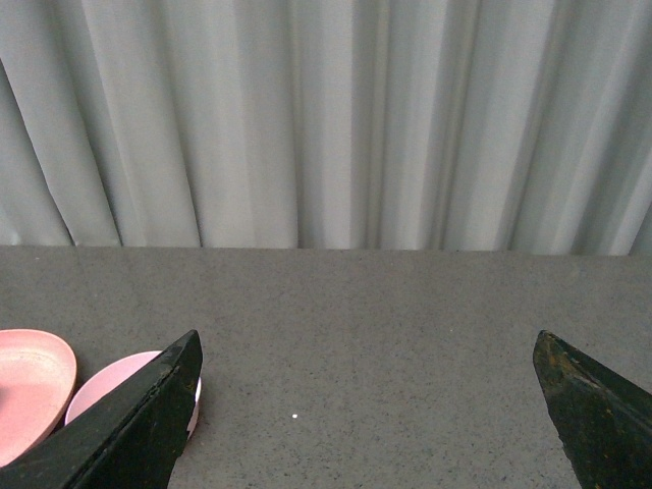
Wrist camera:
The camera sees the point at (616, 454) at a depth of seven centimetres.
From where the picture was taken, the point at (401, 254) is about seventy centimetres away.
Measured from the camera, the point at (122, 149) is sixty-one centimetres away.
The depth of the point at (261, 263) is sixty-eight centimetres.
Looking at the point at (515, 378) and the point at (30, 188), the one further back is the point at (30, 188).
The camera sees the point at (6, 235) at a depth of seventy-two centimetres.
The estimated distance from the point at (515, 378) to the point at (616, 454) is forty-three centimetres.
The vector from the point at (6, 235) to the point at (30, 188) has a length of thirteen centimetres.
